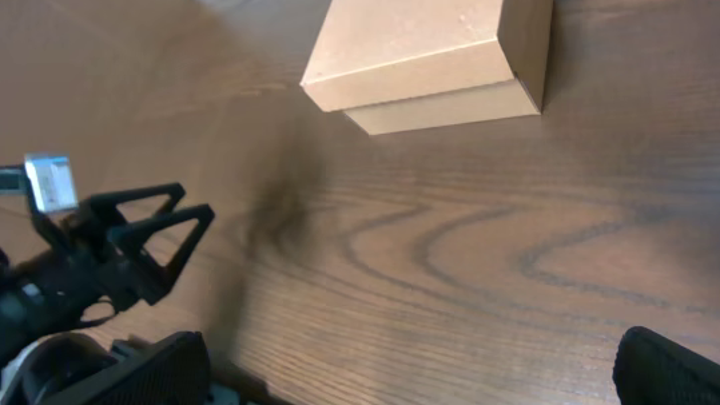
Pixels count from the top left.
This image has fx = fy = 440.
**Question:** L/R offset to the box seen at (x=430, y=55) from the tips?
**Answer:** It's 0.6 inches right.

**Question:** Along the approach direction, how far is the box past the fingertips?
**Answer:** Roughly 10.7 inches ahead of the tips.

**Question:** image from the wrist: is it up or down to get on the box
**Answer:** The gripper should go up.

